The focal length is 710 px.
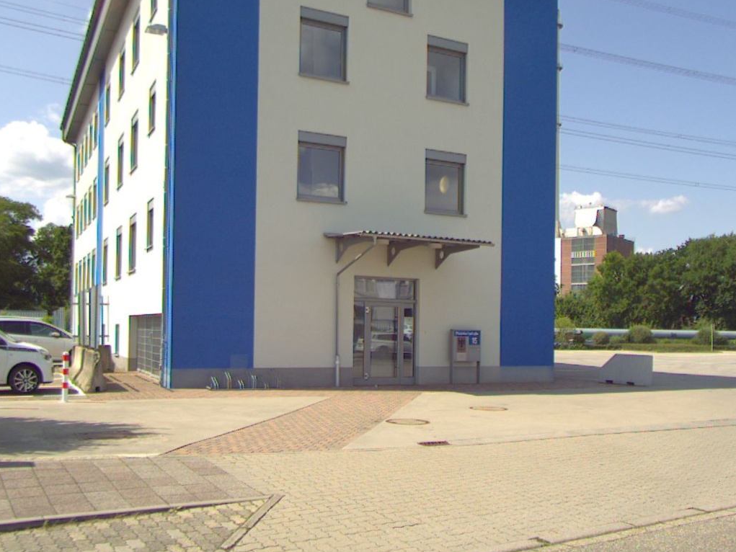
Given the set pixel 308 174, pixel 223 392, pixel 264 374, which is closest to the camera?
pixel 223 392

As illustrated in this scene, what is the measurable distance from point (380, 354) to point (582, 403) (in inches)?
321

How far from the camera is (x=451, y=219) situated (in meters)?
20.0

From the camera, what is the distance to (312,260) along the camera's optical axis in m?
17.9

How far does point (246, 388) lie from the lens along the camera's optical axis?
1508cm

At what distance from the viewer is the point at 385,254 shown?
18.8 meters

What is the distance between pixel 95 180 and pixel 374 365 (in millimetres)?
15773

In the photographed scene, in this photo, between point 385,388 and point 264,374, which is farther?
point 264,374

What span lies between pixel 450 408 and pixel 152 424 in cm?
546

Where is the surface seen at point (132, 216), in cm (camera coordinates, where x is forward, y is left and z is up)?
(2070, 694, 168)

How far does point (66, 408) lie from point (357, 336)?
35.1 ft

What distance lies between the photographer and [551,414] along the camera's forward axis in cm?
1195

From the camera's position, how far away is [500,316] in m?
20.6

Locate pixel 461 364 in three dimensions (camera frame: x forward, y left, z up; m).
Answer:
(19.89, -2.60, -2.38)

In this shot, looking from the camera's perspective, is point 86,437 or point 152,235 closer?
point 86,437

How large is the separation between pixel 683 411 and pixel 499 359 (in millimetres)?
7912

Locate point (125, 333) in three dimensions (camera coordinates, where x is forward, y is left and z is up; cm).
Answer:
(2173, 756, -171)

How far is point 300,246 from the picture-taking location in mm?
17782

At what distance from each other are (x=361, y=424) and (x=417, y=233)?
7.58 meters

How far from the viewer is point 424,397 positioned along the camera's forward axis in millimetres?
14411

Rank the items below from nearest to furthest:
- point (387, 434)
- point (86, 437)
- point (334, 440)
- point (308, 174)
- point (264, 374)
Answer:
point (86, 437) < point (334, 440) < point (387, 434) < point (264, 374) < point (308, 174)

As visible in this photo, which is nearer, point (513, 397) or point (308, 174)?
point (513, 397)

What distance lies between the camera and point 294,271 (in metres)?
17.7
